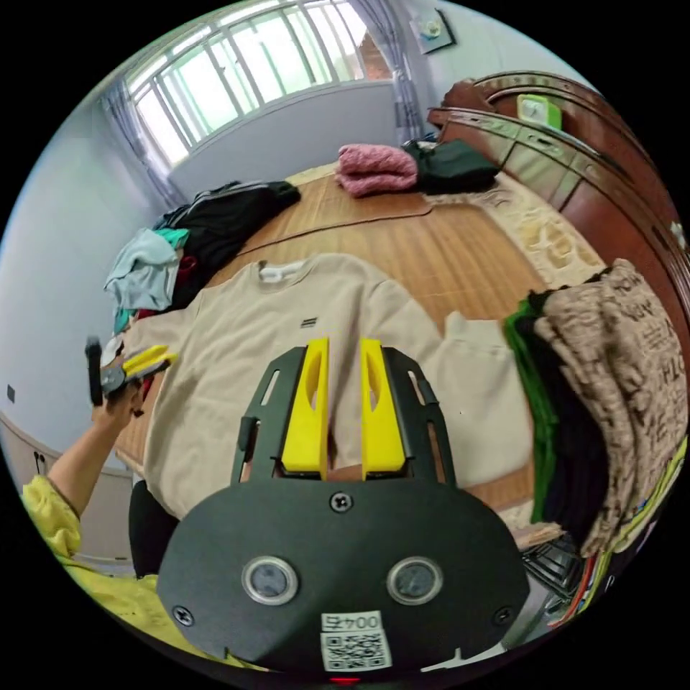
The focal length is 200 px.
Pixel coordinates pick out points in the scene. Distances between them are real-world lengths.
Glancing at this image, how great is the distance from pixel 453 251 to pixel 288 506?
591mm

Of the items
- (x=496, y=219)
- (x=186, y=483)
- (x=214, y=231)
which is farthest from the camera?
(x=214, y=231)

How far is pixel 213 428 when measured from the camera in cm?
38.1

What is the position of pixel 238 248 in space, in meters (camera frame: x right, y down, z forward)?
(-0.428, -0.426, 0.708)

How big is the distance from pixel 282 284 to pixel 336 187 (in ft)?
2.396

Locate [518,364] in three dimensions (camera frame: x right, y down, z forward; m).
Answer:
(0.318, 0.025, 0.276)

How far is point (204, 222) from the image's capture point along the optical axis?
0.632 metres

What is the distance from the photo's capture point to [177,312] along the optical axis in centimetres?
59.9

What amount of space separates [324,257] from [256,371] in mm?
320

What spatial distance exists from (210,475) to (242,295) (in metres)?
0.478

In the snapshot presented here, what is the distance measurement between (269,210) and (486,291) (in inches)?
36.34

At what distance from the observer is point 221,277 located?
0.657 metres

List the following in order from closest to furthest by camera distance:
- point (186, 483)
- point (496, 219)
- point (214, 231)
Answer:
point (186, 483)
point (496, 219)
point (214, 231)

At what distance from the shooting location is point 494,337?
32.2cm

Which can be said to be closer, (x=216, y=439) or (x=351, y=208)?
(x=216, y=439)

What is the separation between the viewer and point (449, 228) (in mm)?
490

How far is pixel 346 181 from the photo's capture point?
2.190ft

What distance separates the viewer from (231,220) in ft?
2.198

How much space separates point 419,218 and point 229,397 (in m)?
0.754

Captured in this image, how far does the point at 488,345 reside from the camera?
1.031 ft

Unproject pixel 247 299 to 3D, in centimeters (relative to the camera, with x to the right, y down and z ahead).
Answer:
(-26.5, -14.6, 52.2)

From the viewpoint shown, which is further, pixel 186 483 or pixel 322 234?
pixel 322 234

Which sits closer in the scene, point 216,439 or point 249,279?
point 216,439
